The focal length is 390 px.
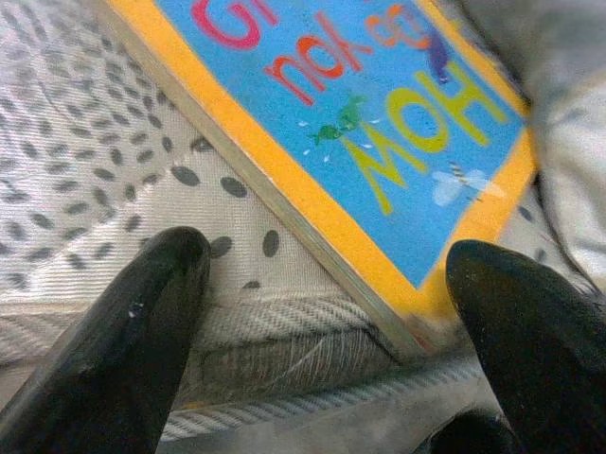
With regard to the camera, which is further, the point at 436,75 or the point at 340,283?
the point at 436,75

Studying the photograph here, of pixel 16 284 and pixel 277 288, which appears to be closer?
pixel 16 284

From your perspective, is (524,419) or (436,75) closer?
(524,419)

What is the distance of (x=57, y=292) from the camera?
0.289ft

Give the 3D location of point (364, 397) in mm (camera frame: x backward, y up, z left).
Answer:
(-118, -53, -18)

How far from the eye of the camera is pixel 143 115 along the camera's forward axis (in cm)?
11.4

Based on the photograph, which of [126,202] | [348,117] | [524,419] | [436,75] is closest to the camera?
[524,419]

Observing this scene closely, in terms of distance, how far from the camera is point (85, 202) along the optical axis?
3.91 inches

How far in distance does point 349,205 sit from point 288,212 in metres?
0.02

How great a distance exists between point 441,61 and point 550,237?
0.09 metres

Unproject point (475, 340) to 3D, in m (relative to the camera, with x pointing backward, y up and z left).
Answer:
(-0.091, -0.027, -0.040)

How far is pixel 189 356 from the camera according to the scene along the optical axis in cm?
9.6

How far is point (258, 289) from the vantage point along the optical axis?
107mm

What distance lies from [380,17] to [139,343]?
0.16m

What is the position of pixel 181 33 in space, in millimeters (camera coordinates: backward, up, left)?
(-122, 60, 39)

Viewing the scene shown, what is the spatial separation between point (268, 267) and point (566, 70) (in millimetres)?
153

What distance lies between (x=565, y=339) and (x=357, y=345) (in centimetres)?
6.1

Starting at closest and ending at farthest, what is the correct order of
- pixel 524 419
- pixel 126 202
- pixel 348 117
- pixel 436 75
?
pixel 524 419 < pixel 126 202 < pixel 348 117 < pixel 436 75

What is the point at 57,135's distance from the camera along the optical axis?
0.10m

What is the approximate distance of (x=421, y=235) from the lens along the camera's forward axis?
0.13 m

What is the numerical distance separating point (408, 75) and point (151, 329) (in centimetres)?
14.0

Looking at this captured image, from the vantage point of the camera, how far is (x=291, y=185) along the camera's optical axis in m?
0.12

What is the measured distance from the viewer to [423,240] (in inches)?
4.99
